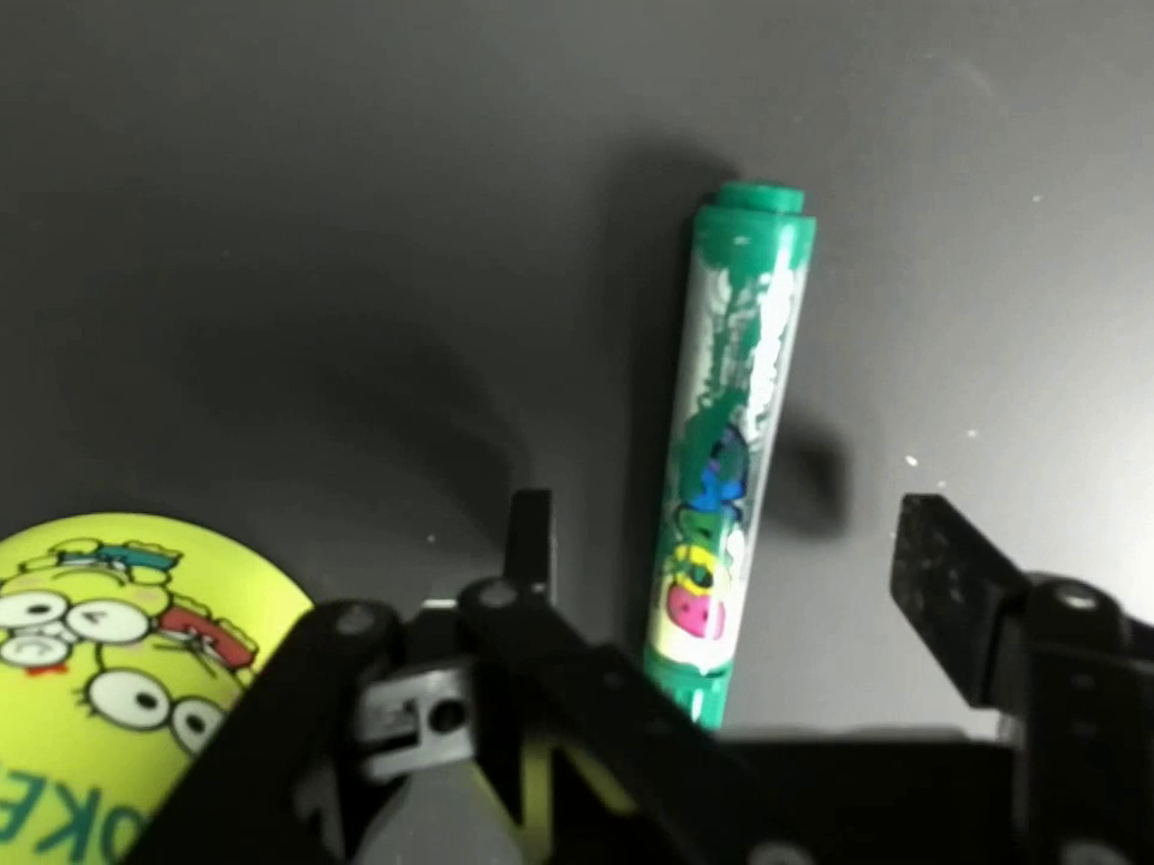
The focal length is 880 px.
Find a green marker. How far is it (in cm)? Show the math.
Location: (731, 443)
Edges: (668, 446), (771, 462)
Size in the image = sqrt((771 - 668)^2 + (462 - 446)^2) = 104 px
True size: about 1.8 cm
Depth = focal length * true size / size in the image = 880 * 1.8 / 104 = 15.2 cm
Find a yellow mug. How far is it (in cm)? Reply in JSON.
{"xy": [27, 709], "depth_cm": 10.7}
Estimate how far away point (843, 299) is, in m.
0.164
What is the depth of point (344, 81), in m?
0.147
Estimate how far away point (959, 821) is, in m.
0.085
